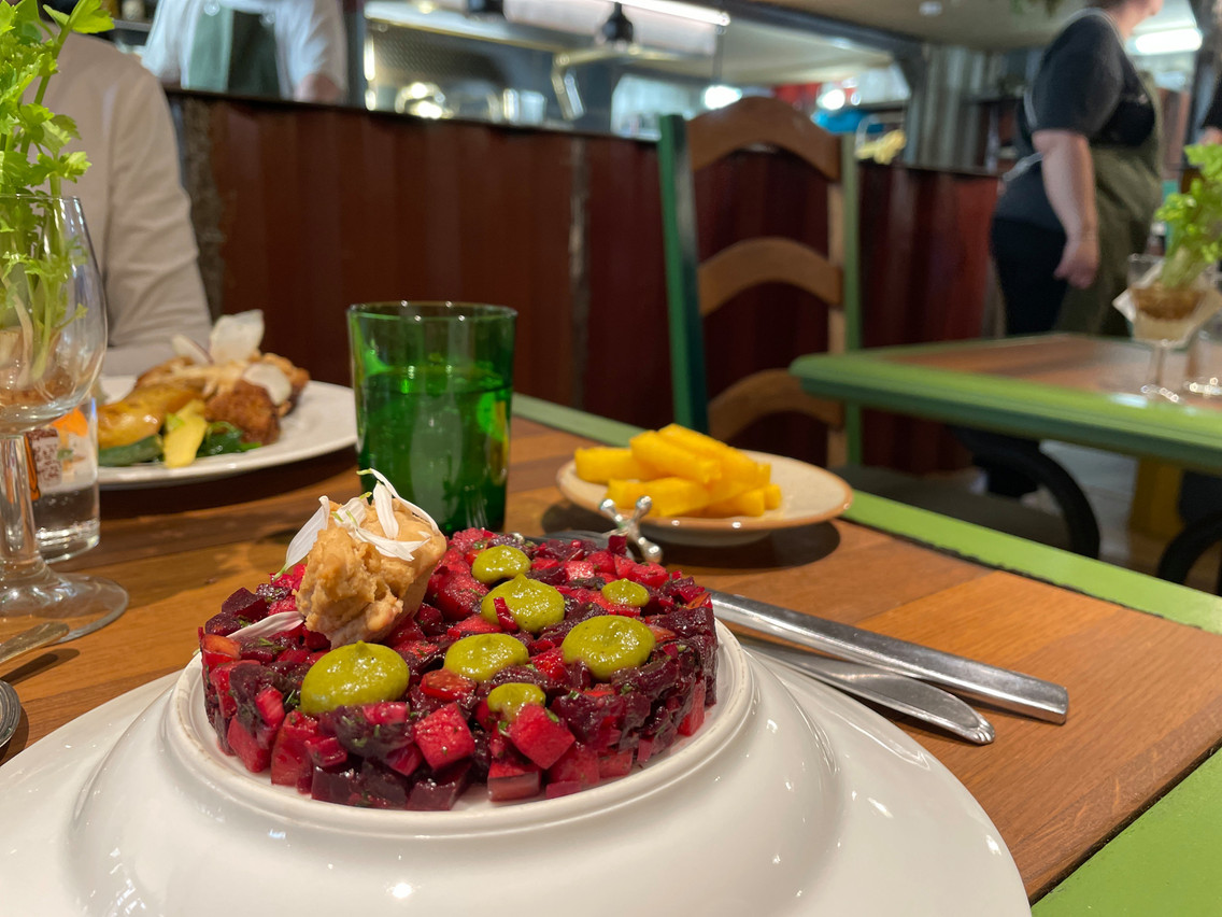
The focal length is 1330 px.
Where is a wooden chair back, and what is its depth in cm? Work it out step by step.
Position in the image: (757, 266)
Edge pixels: (747, 97), (827, 464)
Size in the image = √((827 − 747)² + (464 − 97)²) = 376 px
True size ≈ 38.9 cm
Depth = focal length × true size ÷ size in the image = 1330 × 38.9 ÷ 376 = 137.6 cm
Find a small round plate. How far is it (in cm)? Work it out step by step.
Position in the image: (793, 511)
Edge pixels: (564, 494), (852, 502)
Size in the image = √((852 − 564)² + (502 − 494)²) = 288 px
True size ≈ 15.4 cm
Depth = focal length × true size ÷ size in the image = 1330 × 15.4 ÷ 288 = 71.1 cm
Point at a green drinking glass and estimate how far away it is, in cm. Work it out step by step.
Position in the image: (437, 405)
Edge pixels: (412, 302), (464, 527)
Size in the image = √((464 − 412)² + (527 − 302)²) = 231 px
True size ≈ 11.6 cm
Depth = focal length × true size ÷ size in the image = 1330 × 11.6 ÷ 231 = 66.8 cm
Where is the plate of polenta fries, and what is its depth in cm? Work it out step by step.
Position in the image: (702, 485)
Edge pixels: (560, 470), (850, 503)
Size in the image = √((850 − 560)² + (503 − 470)²) = 292 px
True size ≈ 15.4 cm
Depth = focal length × true size ÷ size in the image = 1330 × 15.4 ÷ 292 = 70.1 cm
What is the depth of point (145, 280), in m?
1.303
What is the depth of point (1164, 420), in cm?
104.8
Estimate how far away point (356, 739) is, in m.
0.396
